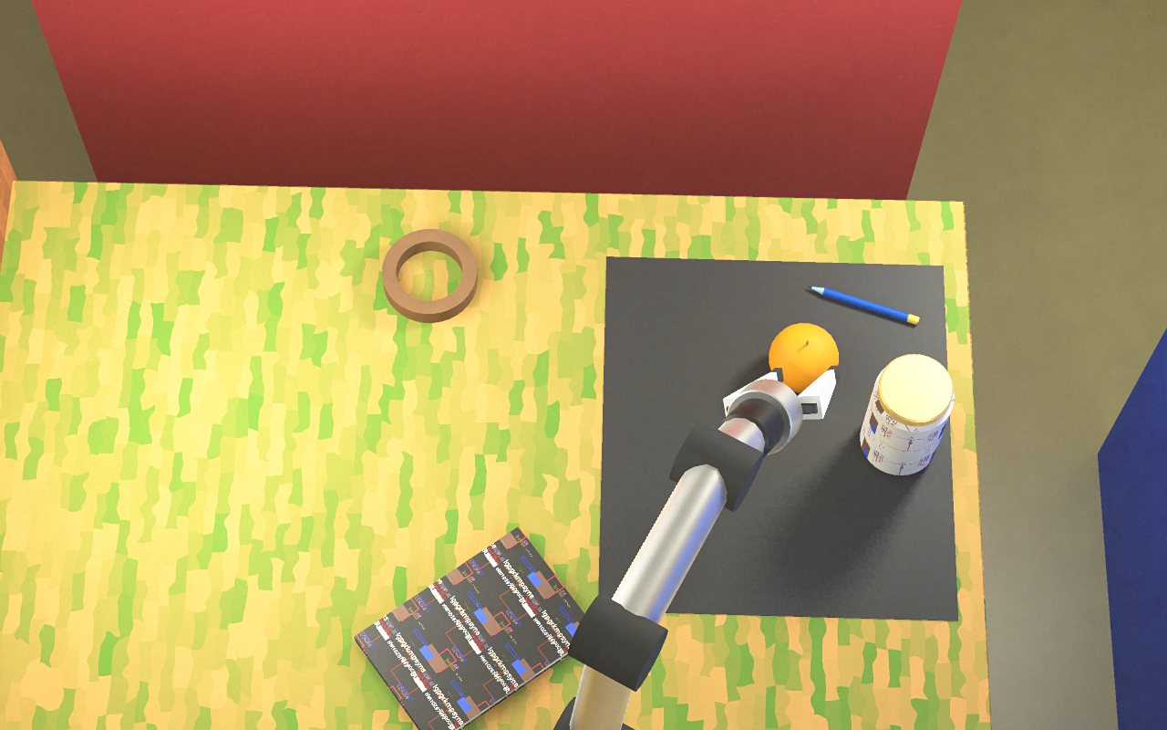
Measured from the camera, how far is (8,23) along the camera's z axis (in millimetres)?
3775

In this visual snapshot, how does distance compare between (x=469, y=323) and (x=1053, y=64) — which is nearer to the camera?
(x=469, y=323)

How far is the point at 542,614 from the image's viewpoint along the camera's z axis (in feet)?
8.314

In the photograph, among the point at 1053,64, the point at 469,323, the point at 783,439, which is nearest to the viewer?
the point at 783,439

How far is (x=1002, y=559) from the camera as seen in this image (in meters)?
3.416

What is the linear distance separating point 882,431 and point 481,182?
97.0 cm

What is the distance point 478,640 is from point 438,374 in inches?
12.67

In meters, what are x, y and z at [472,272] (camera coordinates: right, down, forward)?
(-0.126, -0.106, 2.693)

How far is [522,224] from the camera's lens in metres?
2.746

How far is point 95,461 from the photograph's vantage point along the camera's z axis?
2618 millimetres

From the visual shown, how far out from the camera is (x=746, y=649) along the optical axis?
2536mm

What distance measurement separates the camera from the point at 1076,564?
134.41 inches

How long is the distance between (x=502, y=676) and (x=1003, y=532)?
1.164 meters

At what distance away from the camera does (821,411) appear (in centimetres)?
239.1

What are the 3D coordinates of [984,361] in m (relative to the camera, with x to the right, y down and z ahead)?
(0.602, -0.005, 3.546)

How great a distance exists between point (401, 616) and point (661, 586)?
46.7 centimetres

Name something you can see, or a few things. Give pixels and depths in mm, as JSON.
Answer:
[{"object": "pen", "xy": [867, 305], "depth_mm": 2697}, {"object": "book", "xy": [473, 635], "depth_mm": 2524}]

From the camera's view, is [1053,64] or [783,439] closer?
[783,439]
